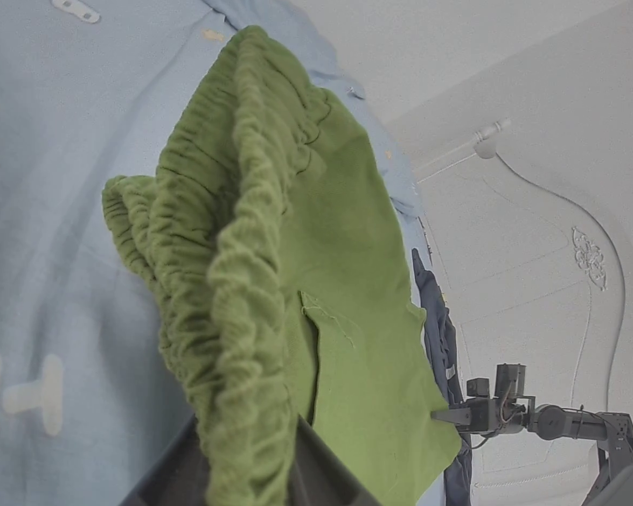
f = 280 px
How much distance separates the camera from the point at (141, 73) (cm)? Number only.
14.9
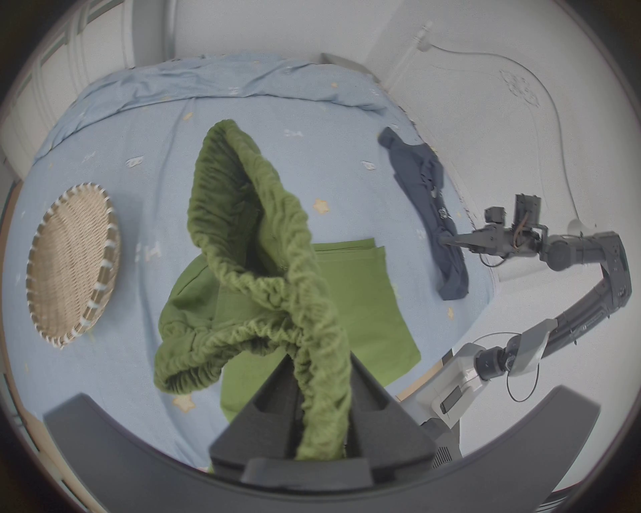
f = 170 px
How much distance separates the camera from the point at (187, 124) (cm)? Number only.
30.7
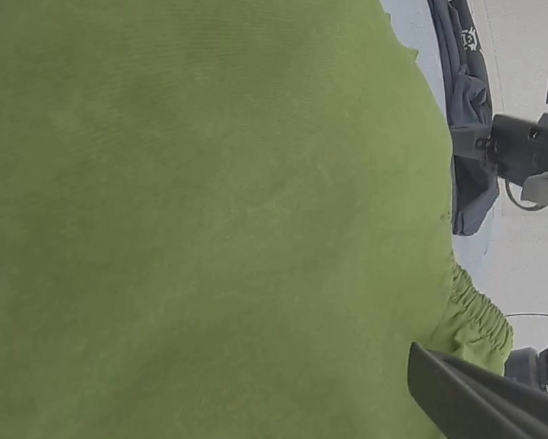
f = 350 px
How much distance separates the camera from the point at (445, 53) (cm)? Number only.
37.6
